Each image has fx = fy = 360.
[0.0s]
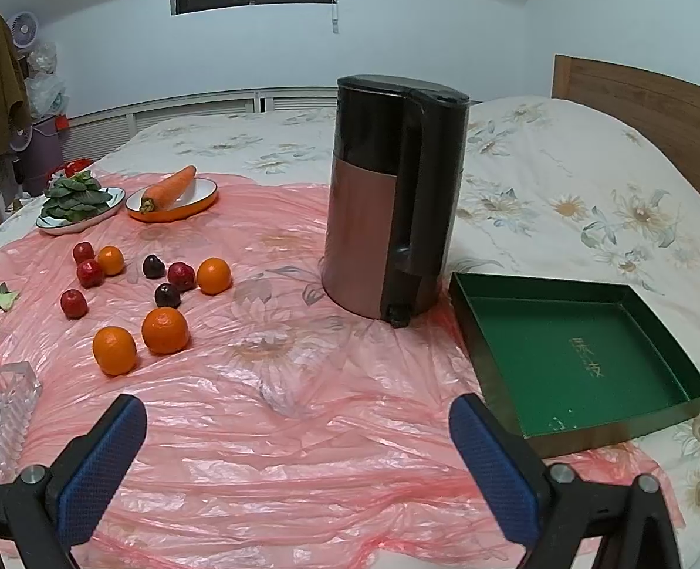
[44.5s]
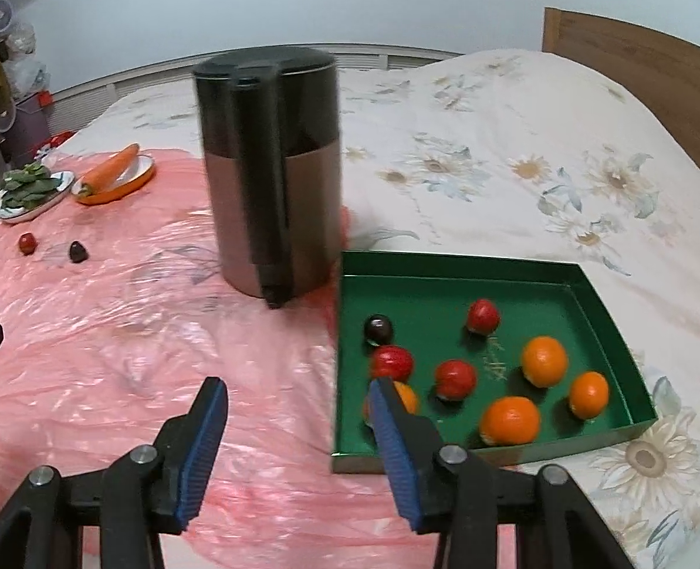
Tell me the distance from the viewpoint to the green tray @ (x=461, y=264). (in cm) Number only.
38.4
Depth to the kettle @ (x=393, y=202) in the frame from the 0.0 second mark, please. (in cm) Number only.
32.0
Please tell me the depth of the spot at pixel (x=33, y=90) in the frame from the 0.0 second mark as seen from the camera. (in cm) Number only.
125.4
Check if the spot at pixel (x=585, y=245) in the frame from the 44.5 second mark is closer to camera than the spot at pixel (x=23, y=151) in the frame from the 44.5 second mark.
yes
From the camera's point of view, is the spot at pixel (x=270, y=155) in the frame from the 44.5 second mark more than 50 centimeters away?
no
